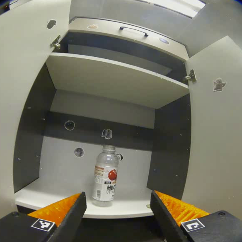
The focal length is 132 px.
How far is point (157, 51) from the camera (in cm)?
39.5
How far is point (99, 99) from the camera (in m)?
0.560
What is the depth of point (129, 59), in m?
0.469
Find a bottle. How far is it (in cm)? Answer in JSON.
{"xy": [106, 175], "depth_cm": 32.3}
